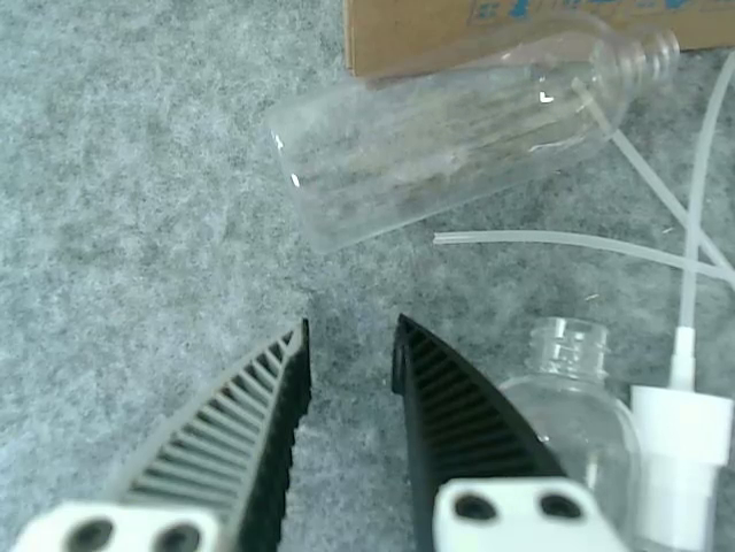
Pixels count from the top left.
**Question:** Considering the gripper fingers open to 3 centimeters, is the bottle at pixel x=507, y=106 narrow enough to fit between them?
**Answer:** No

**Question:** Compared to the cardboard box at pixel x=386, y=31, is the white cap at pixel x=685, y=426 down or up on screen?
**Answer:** Down

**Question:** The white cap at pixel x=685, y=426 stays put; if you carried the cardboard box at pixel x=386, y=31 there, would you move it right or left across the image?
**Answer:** Right

